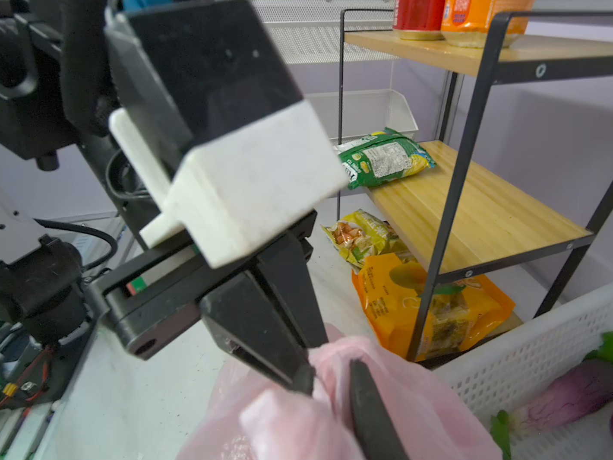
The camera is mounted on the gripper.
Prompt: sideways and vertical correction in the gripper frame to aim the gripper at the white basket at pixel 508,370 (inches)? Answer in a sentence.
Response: Move 7.5 inches right and 7.5 inches down.

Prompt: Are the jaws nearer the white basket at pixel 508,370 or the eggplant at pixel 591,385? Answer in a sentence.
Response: Go with the white basket.

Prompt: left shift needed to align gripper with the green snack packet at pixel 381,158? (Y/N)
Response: N

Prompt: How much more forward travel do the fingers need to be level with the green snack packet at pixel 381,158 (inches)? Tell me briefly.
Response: Estimated 13.0 inches.

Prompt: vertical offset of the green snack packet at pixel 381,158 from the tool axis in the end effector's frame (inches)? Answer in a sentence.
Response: Move 1.3 inches down.

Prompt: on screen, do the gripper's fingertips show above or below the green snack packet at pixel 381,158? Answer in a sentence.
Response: In the picture, the gripper's fingertips are below the green snack packet at pixel 381,158.

